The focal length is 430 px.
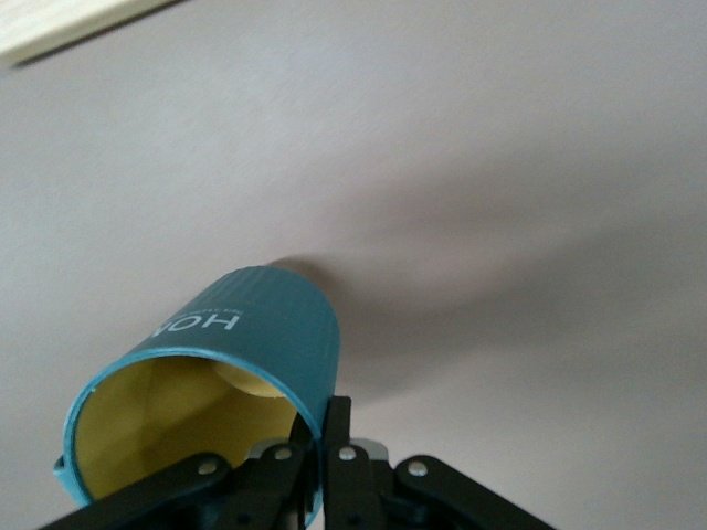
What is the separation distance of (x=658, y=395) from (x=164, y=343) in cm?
27.7

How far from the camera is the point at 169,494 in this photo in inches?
3.89

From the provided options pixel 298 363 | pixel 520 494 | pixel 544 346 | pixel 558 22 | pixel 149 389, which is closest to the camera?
pixel 298 363

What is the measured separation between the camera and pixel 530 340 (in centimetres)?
25.0

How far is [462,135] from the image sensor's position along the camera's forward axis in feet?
0.73

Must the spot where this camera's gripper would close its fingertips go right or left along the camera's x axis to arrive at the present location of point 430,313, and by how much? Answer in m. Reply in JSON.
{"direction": "right", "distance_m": 0.054}

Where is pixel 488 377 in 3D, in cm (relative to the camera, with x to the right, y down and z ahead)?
(8.0, 6.7, 25.8)

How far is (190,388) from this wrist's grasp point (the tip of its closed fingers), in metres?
0.08

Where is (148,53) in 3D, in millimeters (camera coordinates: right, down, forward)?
(-108, -111, 220)

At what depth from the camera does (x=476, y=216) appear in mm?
233

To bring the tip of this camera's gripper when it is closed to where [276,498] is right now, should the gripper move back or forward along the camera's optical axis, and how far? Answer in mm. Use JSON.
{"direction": "back", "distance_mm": 72}

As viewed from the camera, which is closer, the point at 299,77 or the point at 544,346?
the point at 299,77

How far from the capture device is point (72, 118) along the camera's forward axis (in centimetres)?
23.1

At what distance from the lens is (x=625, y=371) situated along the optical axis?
252 mm

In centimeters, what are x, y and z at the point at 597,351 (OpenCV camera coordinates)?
(14.1, 5.0, 24.9)

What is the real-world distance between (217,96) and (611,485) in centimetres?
33.5

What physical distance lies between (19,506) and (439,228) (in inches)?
13.96

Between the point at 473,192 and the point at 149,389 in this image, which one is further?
the point at 473,192

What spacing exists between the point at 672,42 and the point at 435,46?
0.11m

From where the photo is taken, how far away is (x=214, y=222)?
242 millimetres

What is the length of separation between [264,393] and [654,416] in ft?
0.77

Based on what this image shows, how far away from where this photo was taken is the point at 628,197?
22.5 cm

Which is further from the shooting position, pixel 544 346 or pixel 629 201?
pixel 544 346

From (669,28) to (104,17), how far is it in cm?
27.6

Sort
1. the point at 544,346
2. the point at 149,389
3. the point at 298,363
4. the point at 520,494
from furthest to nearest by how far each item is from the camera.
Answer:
the point at 520,494 > the point at 544,346 > the point at 149,389 > the point at 298,363

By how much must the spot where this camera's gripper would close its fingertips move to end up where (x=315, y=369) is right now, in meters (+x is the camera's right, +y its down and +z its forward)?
(-0.003, -0.024, -0.014)

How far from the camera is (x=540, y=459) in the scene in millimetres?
271
